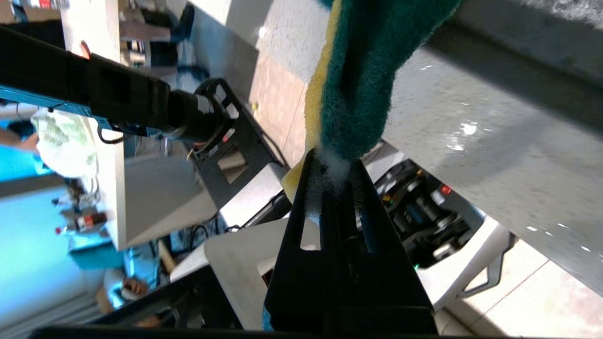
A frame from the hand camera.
[INFO] the surface at column 391, row 164 camera distance (mm): 1093
[INFO] point-to-point distance the surface at column 346, row 34–the surface at column 391, row 164 (mm): 1044
[INFO] the surface at column 173, row 55 depth (mm): 2402
[INFO] the surface at column 555, row 78 camera range (mm): 240
[INFO] real distance the surface at column 173, row 55 to the surface at column 213, row 317 (mm): 2526
[INFO] depth reading for the surface at column 585, row 100 (mm): 229
[INFO] the surface at column 346, row 34 depth (from camera) (mm): 93
[INFO] measured distance the surface at column 585, row 100 to the surface at column 498, row 82 (mm): 60
